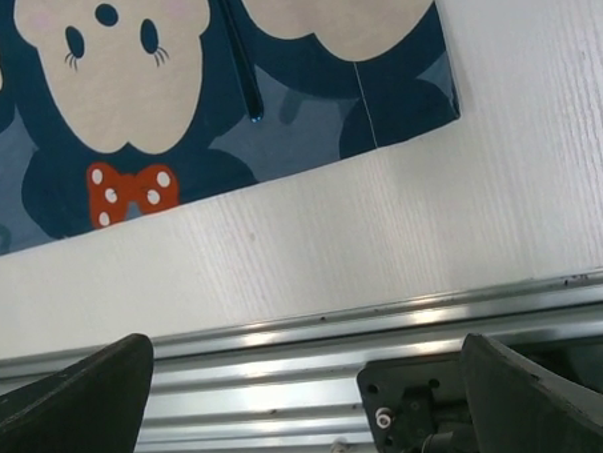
Comparing the spot at <547, 379> with the spot at <345, 51>, the object at greater depth is the spot at <345, 51>.
The spot at <133, 379> lies at roughly 132 mm from the camera.
The spot at <486, 347> lies at roughly 127 mm from the camera.
